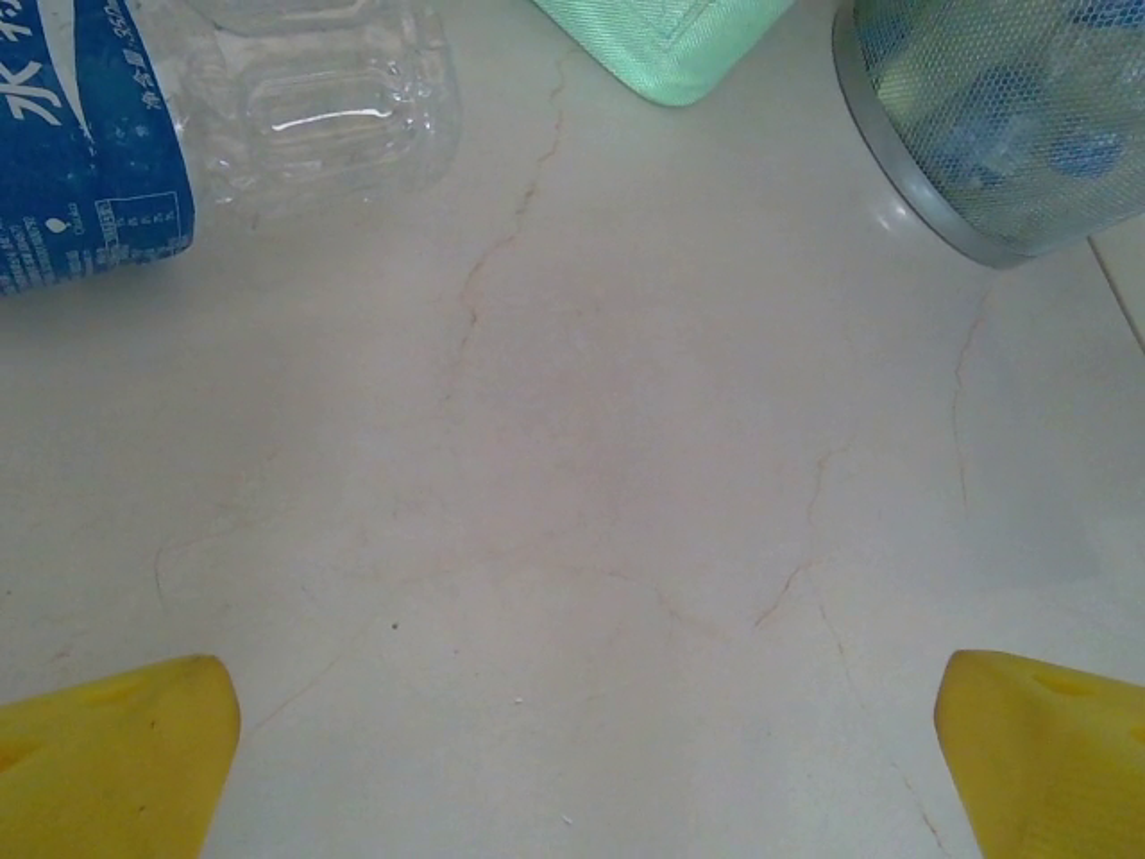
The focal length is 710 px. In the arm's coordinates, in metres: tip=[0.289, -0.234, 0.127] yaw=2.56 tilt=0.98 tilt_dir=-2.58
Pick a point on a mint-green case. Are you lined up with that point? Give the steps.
Mint-green case: pixel (670, 49)
Spot straight below the gripper: (363, 712)
Error right in the image ~ 0.090 m
Error up in the image ~ 0.259 m
Image right, in the arm's axes = (cos(yaw), sin(yaw)) = (cos(2.56), sin(2.56)) = (-0.836, 0.549)
Image up, in the arm's axes = (-sin(yaw), cos(yaw)) = (-0.549, -0.836)
Move = error right * image right + error up * image up = 0.090 * (-0.836, 0.549) + 0.259 * (-0.549, -0.836) = (-0.217, -0.167) m
Goal = tip + move = (0.289, -0.234) + (-0.217, -0.167) = (0.072, -0.401) m
Distance to move = sqrt((-0.217)**2 + (-0.167)**2) = 0.274 m
Lined up (within 0.02 m)? 0.274 >= 0.02, so no
